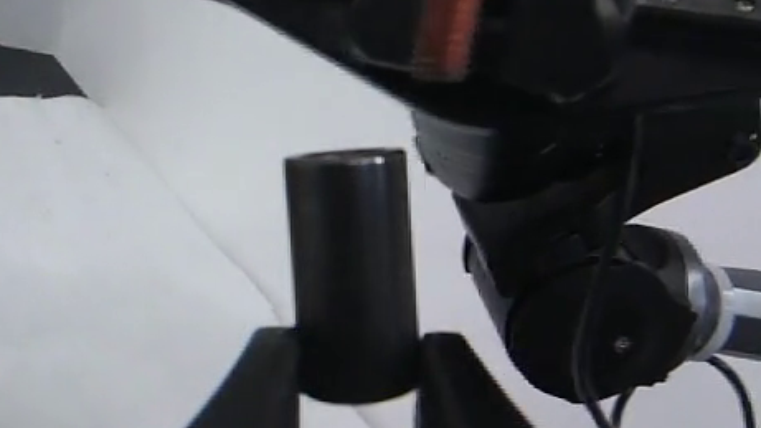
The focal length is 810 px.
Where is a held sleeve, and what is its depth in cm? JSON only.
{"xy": [349, 266], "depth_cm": 11.0}
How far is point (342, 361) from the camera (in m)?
0.110
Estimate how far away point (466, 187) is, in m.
0.246
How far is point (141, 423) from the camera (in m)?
0.531
